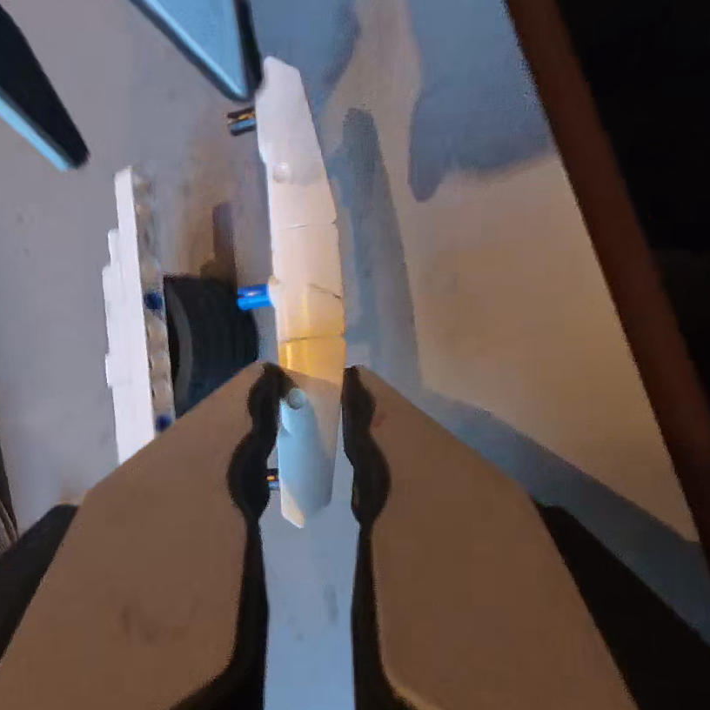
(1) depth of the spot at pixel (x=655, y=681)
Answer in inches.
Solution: About 2.8 inches.
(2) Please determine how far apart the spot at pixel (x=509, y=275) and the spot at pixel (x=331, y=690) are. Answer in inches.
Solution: About 4.6 inches.
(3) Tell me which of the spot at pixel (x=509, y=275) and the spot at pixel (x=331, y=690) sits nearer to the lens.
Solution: The spot at pixel (x=509, y=275).
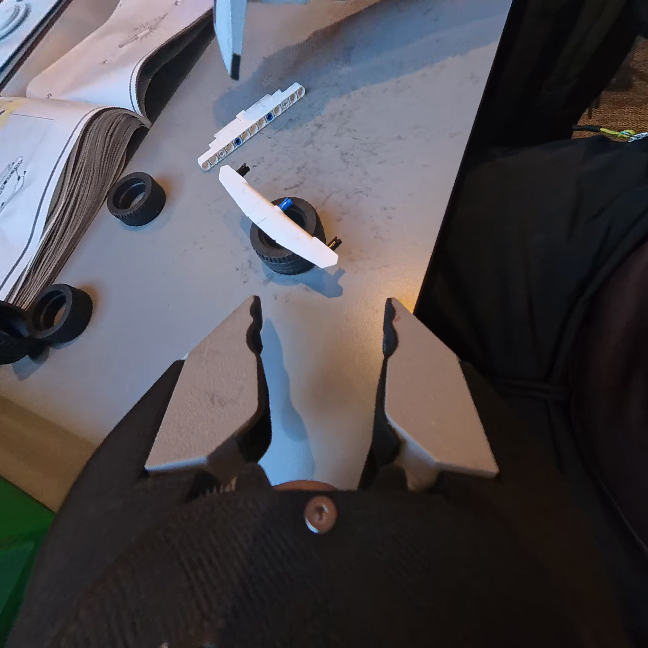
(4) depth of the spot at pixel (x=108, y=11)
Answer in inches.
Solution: About 14.0 inches.
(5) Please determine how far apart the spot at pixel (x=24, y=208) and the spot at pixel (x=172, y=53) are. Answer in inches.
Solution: About 7.5 inches.
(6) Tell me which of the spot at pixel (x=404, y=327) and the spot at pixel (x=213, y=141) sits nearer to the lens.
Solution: The spot at pixel (x=404, y=327).
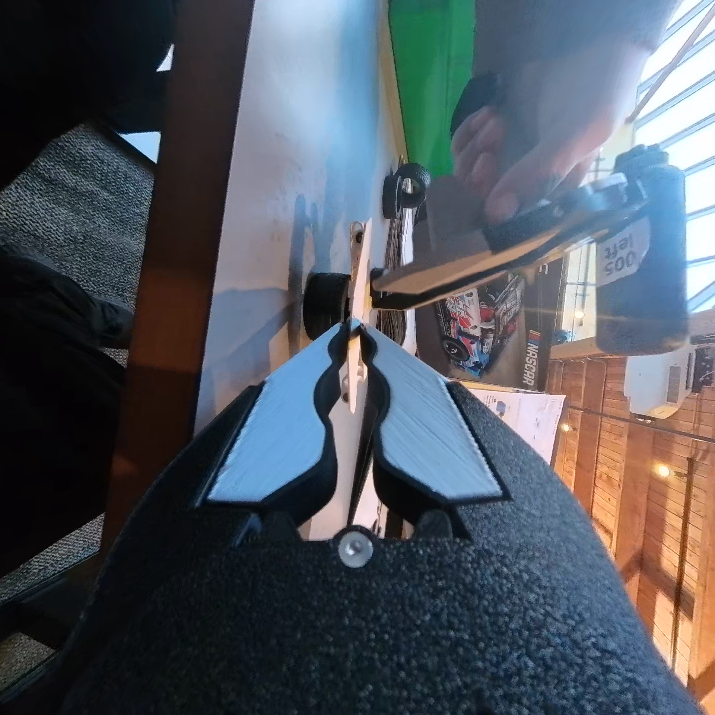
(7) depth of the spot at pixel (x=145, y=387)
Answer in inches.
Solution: About 4.0 inches.
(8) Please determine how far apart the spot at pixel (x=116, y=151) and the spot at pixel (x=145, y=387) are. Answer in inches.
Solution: About 35.1 inches.
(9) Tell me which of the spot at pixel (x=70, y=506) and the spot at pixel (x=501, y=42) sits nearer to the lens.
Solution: The spot at pixel (x=501, y=42).
